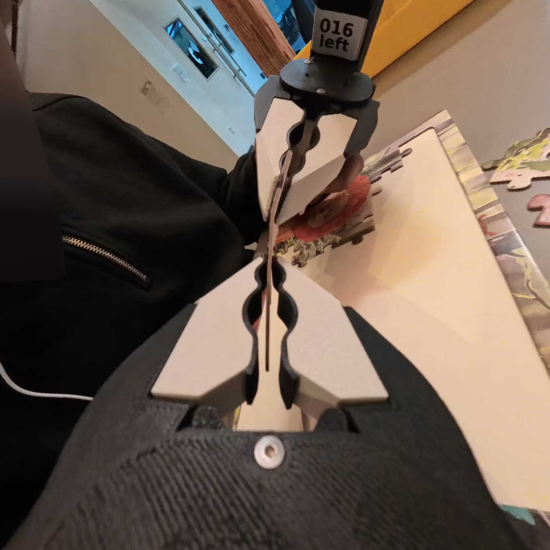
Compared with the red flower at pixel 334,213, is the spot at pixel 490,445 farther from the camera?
no
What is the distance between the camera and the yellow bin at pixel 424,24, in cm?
The camera is 34.0 centimetres from the yellow bin at pixel 424,24.
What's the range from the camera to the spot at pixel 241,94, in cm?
Roughly 413.3 centimetres from the viewpoint.
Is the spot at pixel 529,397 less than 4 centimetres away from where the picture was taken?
no
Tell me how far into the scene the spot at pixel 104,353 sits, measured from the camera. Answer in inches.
I'd estimate 8.3 inches.
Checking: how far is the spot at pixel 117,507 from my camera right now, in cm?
Looks like 4.2 centimetres.
